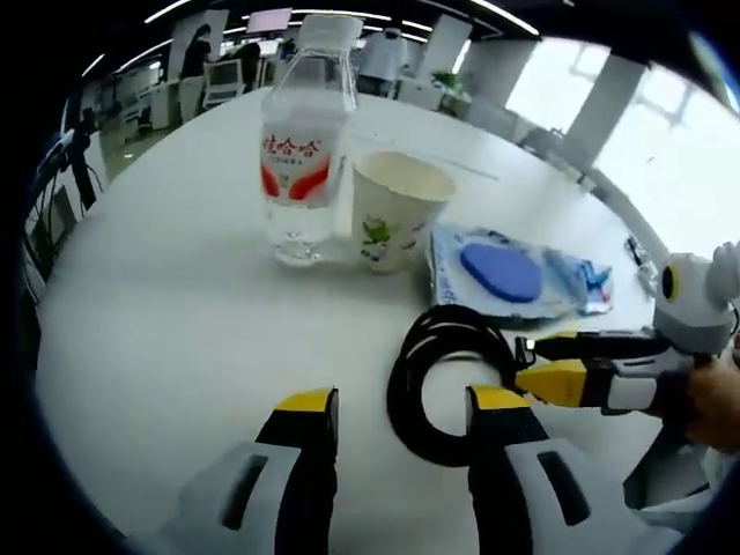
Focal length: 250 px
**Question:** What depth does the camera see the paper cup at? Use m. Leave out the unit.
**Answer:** 0.149

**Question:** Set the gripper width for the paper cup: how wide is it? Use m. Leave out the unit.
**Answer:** 0.057

